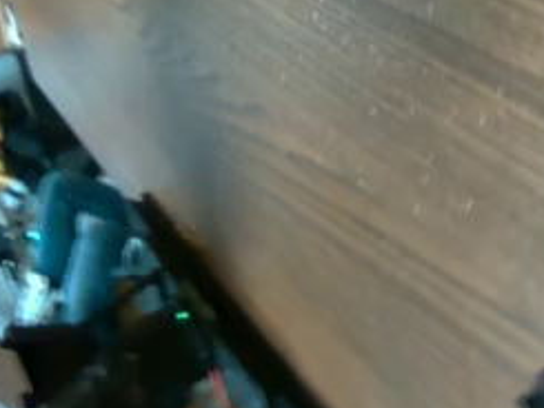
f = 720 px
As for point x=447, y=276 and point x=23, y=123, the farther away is point x=23, y=123.
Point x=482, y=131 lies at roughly 22.1 cm from the camera.
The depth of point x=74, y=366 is 49.3 cm.
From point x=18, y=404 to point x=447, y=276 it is 29.3 cm.
